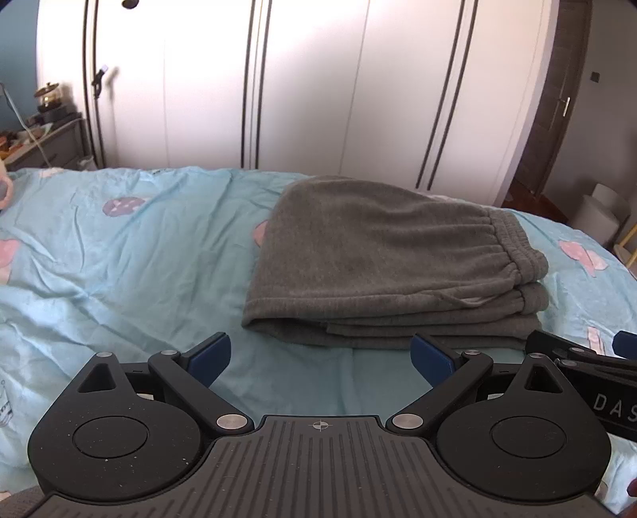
nearer the camera? point 405,379 or point 450,359
point 450,359
Identify the one closer to the camera: point 571,207 or point 319,183.
point 319,183
Find the real distance, not the image one, between point 498,303 and point 292,316.
21.0 centimetres
What's the camera depth reading for point 498,303?
26.9 centimetres
Compute the depth of point 292,316 in camera coordinates.
24.9 centimetres
For this image, determine the depth of point 518,123.
102.9 centimetres
